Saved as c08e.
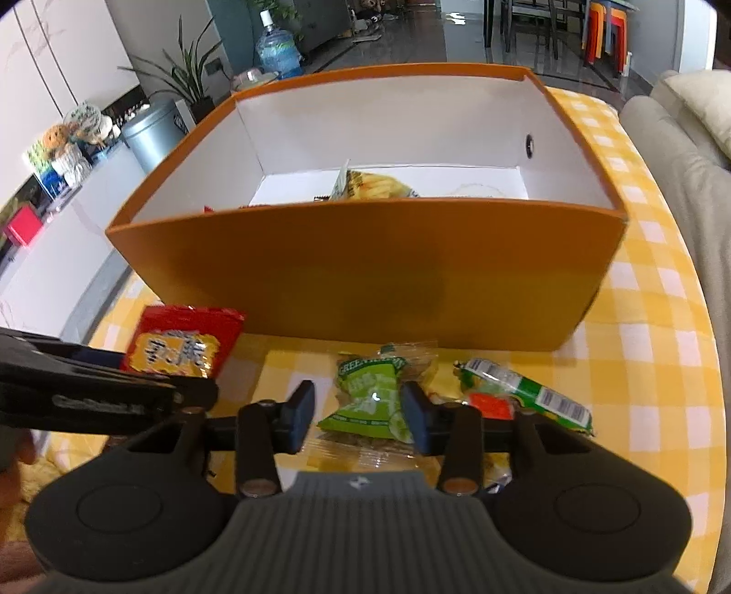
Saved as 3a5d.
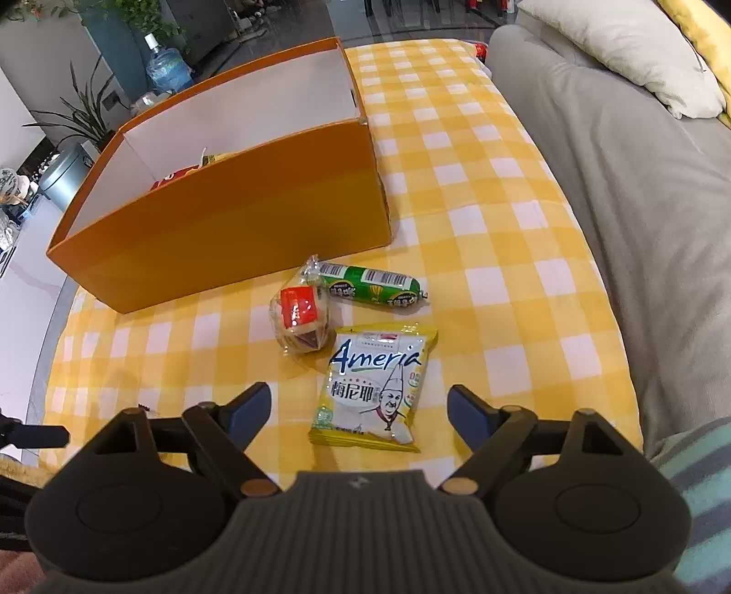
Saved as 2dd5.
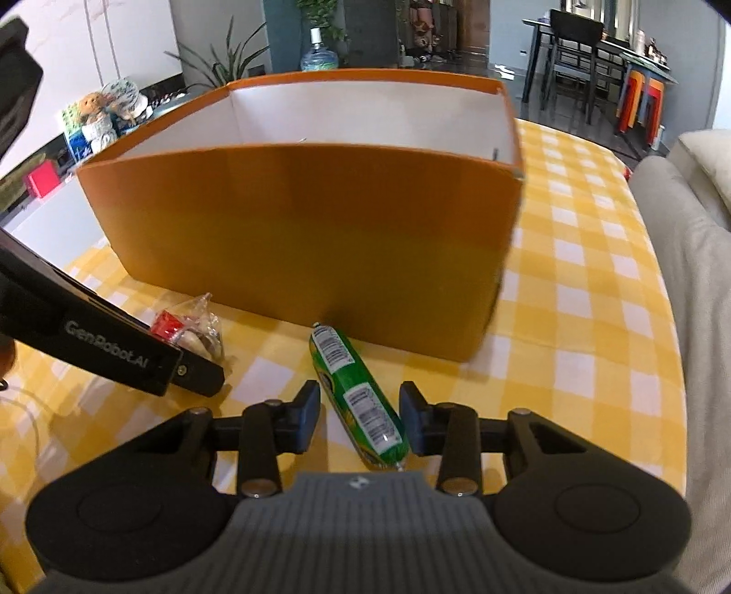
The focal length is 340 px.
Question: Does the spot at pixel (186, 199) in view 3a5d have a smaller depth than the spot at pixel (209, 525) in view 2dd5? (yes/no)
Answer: No

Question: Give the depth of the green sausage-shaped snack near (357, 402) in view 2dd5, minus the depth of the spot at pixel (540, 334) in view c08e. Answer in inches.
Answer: -2.0

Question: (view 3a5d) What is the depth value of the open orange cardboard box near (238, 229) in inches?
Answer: 9.2

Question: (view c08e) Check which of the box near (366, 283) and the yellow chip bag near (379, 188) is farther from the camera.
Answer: yellow chip bag

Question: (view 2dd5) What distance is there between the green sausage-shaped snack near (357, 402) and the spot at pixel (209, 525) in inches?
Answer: 3.8

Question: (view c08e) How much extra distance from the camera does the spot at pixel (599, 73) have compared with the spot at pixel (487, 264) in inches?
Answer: 56.0

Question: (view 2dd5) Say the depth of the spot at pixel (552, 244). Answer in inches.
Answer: 10.0

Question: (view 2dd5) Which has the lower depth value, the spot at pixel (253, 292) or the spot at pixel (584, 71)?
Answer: spot at pixel (253, 292)

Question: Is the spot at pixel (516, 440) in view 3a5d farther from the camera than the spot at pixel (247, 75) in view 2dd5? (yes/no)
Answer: No

